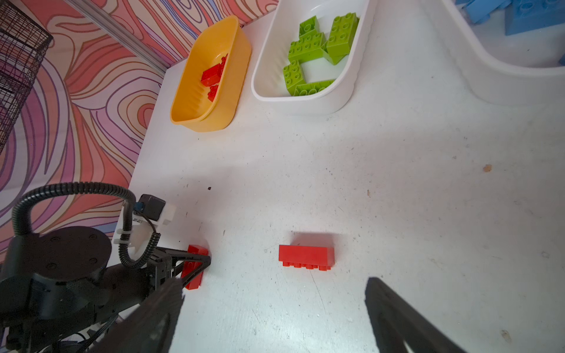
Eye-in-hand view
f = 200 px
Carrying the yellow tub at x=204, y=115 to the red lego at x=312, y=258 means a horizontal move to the right in the frame.
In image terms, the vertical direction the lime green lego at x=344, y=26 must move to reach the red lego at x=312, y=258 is down.
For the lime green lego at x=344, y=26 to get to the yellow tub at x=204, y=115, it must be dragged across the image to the left.
